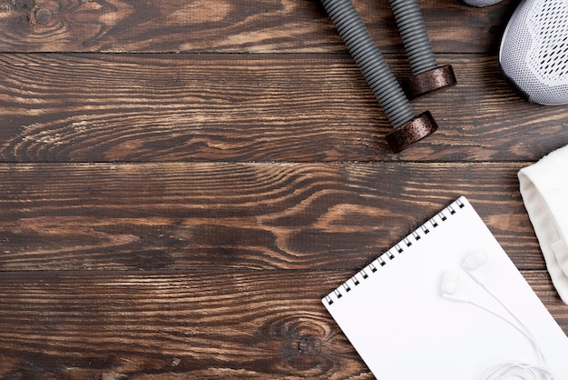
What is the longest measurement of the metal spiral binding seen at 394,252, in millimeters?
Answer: 145mm.
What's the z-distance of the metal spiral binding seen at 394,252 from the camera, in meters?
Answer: The metal spiral binding seen at 394,252 sits about 0.679m away.
